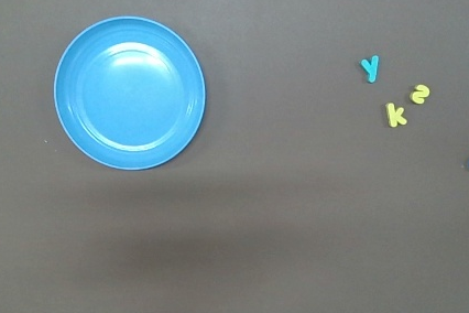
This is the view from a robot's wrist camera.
Grasp planning: width of the blue plate near (128, 83)? Tell me briefly. -> Looks like 7.7 in.
